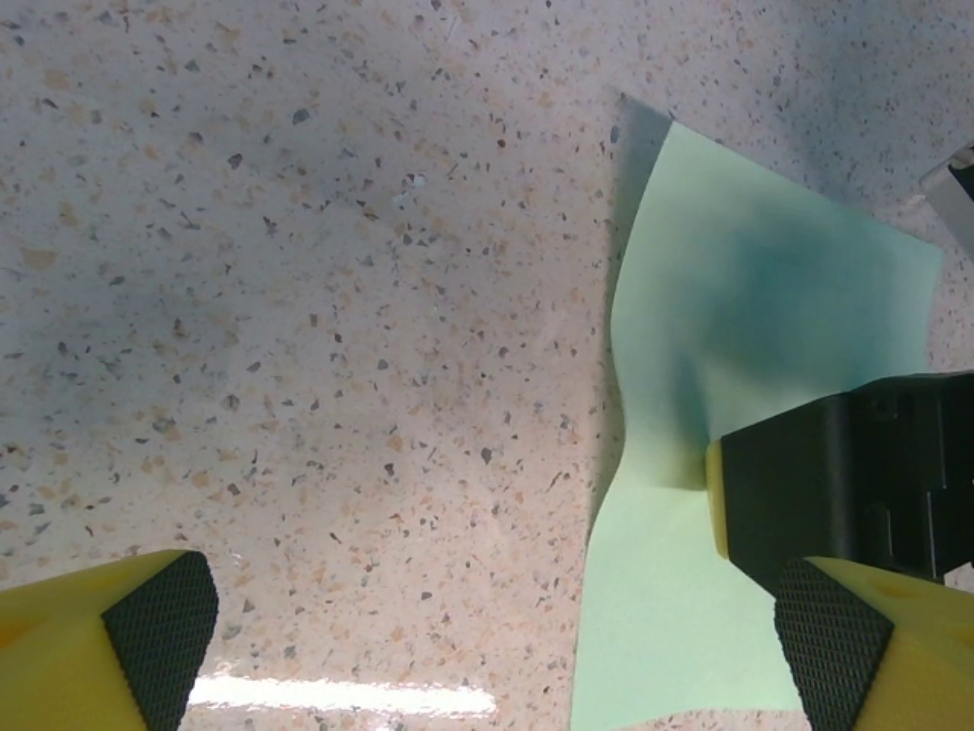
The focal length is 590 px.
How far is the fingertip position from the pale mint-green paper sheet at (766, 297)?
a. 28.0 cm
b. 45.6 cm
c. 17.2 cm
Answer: c
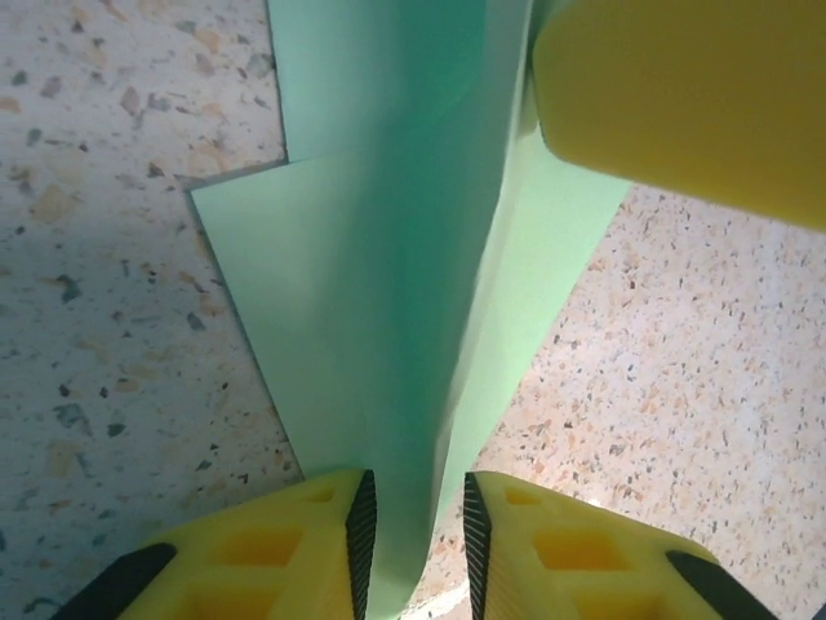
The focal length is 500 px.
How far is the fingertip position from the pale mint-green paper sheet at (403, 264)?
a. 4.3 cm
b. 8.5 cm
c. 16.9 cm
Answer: a
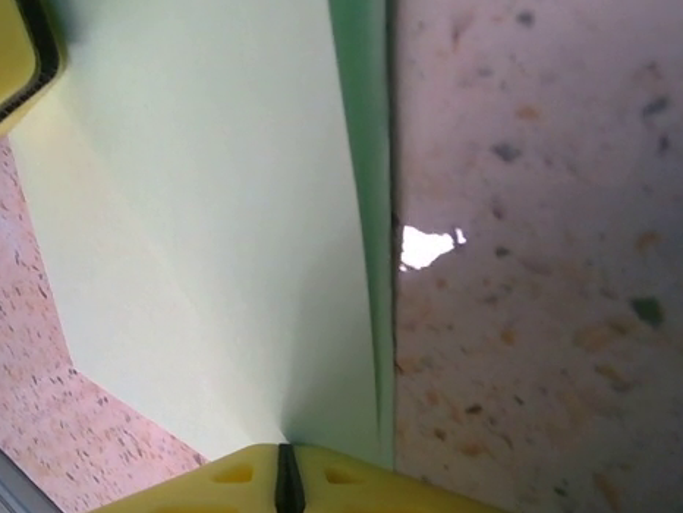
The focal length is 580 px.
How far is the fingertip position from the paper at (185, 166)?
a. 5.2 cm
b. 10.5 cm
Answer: a
